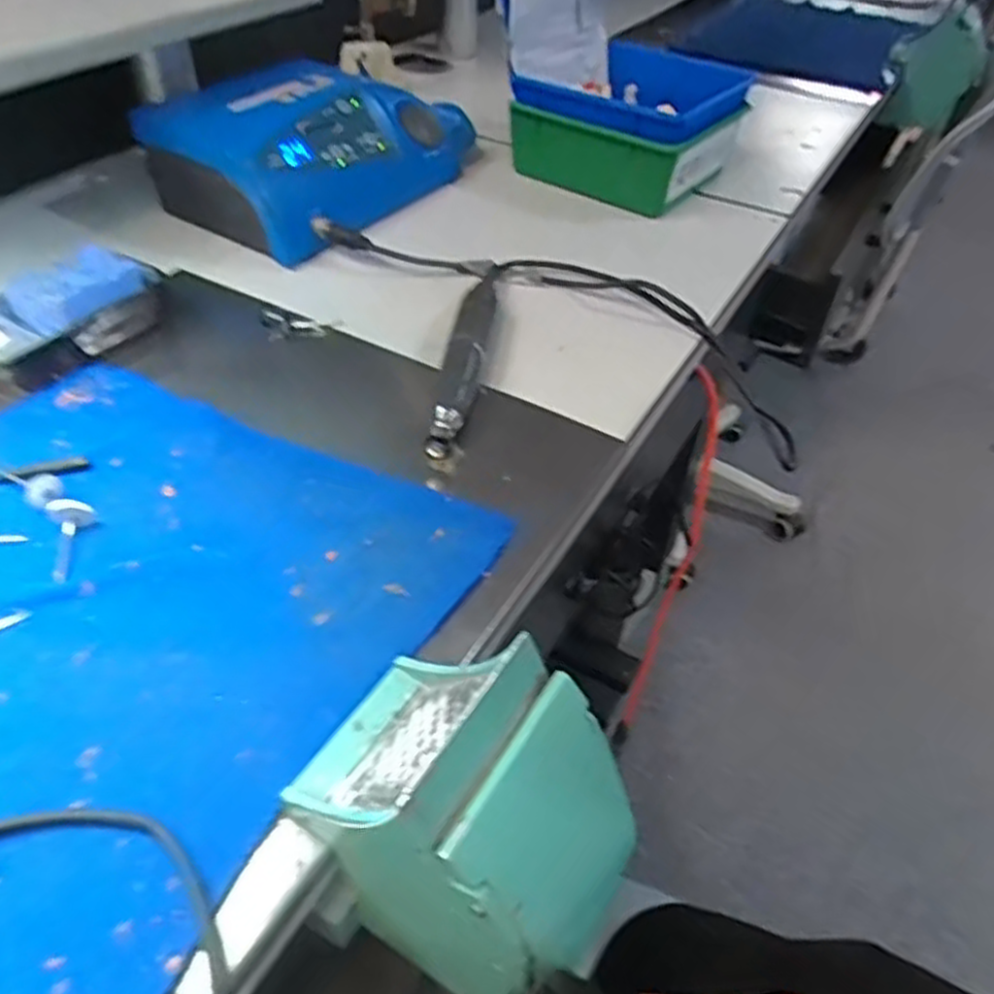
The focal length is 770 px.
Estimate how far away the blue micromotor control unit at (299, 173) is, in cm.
65.6
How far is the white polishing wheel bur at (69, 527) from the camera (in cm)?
36.7
